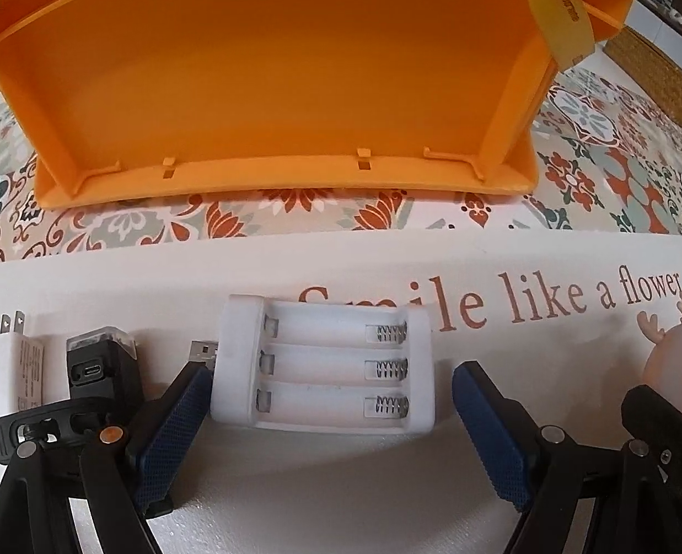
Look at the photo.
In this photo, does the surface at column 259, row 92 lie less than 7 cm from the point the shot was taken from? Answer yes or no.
No.

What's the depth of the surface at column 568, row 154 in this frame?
20.3 cm.

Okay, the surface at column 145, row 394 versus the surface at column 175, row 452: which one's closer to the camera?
The surface at column 175, row 452.

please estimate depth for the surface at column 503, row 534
9.3 cm.

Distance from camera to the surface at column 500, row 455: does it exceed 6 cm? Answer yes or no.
Yes.

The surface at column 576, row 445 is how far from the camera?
6.3 cm.

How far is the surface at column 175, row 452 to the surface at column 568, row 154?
28.9 cm.

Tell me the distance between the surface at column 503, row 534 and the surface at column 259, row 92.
20.1 cm.

